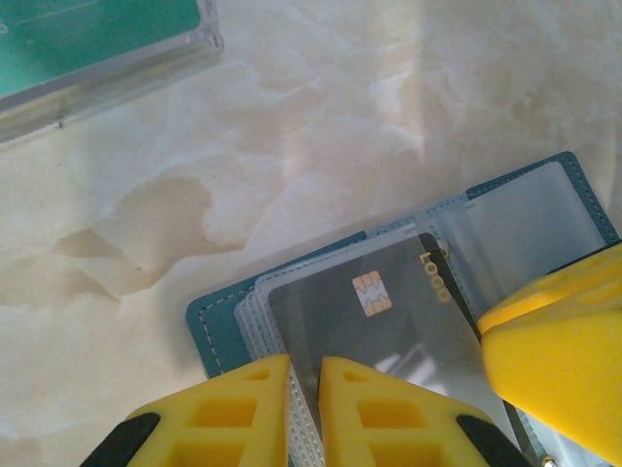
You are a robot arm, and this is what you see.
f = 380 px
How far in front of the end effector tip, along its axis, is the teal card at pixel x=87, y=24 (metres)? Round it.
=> 0.04 metres in the pointing direction.
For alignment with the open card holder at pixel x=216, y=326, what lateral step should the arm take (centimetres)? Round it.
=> 2 centimetres to the left, roughly.
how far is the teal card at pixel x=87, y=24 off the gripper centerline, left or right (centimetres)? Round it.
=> Should be 5 centimetres to the left.
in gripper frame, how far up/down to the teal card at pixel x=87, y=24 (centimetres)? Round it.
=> It's 8 centimetres up in the gripper's frame.
